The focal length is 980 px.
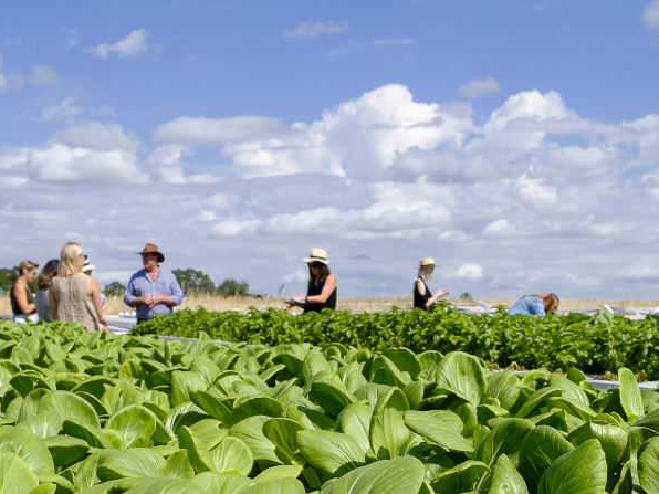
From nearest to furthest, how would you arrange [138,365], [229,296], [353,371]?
[353,371] → [138,365] → [229,296]

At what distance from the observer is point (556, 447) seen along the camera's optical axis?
4.71ft

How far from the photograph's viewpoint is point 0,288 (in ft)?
175

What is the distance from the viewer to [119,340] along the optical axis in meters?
4.78

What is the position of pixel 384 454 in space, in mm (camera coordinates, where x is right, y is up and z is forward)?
(96, -359, 1686)

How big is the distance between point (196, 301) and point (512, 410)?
22.8 metres

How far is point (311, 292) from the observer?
39.9 ft

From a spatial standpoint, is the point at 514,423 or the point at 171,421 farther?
the point at 171,421

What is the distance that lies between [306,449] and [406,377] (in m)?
1.01

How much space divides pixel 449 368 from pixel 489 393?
11 centimetres

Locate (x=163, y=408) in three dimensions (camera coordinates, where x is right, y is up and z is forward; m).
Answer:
(-0.37, -0.36, 2.26)

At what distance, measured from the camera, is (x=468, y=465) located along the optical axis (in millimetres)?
1446

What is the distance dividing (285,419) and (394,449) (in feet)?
0.68

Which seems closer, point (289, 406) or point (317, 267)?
point (289, 406)

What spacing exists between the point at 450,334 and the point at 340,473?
627 centimetres

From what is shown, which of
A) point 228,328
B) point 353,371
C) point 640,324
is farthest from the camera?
point 228,328

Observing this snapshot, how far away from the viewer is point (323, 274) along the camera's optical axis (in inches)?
473

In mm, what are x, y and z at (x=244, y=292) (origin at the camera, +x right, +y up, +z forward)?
(-2986, -1651, 36123)

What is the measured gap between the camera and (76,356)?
3629 mm

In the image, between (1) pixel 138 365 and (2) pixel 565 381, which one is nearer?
(2) pixel 565 381

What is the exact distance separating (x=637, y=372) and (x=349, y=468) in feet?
15.7

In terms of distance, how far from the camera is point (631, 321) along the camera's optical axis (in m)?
7.08

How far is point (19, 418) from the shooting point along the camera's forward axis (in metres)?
2.08
